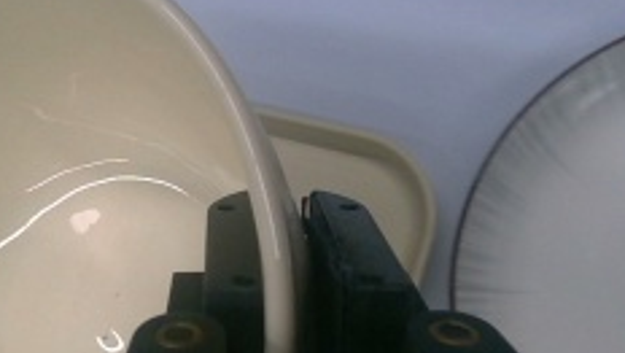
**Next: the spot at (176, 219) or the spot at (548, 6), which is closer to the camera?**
spot at (176, 219)

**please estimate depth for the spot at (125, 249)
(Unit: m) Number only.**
0.132

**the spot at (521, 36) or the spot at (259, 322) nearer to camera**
spot at (259, 322)

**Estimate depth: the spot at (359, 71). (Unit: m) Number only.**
0.253

